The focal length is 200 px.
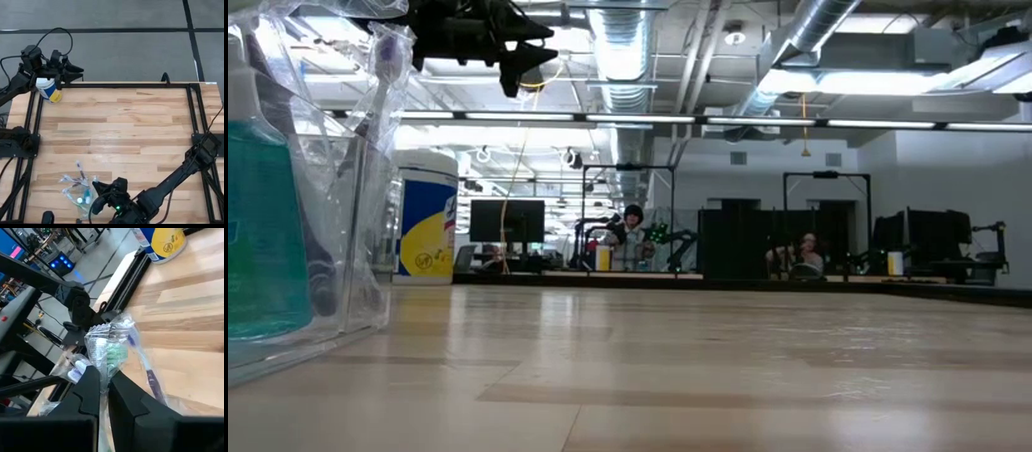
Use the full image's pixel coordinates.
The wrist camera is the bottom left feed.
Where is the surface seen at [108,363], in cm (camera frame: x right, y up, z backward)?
(-0.2, -1.1, -9.6)

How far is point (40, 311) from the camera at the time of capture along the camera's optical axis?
445.4 cm

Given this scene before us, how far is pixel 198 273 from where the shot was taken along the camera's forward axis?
493 mm

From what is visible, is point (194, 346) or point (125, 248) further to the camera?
point (125, 248)

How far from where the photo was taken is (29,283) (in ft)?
1.494

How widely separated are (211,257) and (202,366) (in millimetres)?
292

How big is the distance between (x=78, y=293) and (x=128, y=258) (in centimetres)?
41.3

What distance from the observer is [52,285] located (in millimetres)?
471

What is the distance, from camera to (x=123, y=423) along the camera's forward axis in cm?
7.1

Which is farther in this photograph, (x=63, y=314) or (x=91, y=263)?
(x=91, y=263)

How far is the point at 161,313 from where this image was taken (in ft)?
1.591

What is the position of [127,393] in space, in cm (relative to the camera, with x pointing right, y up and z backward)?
(0.5, -1.9, -7.5)

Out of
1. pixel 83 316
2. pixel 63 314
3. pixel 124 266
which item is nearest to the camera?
pixel 83 316

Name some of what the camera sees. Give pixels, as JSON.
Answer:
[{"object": "holder", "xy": [109, 349]}]

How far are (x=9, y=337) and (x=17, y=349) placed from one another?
0.065m

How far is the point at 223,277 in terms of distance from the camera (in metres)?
0.437

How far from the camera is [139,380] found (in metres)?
0.397

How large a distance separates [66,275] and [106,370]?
5206mm
